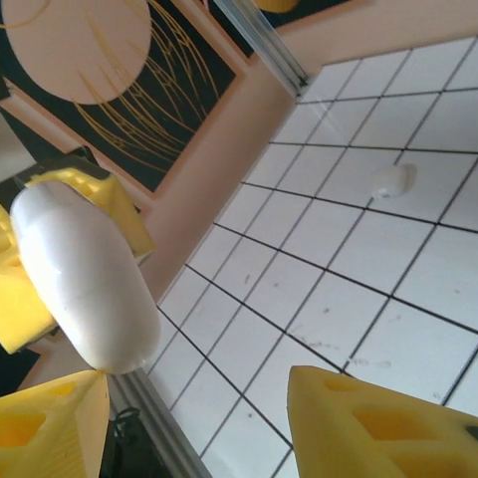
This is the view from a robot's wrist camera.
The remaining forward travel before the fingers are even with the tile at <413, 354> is 0.233 m.
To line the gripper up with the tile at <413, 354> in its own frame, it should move 0.222 m to the right and 0.201 m down.
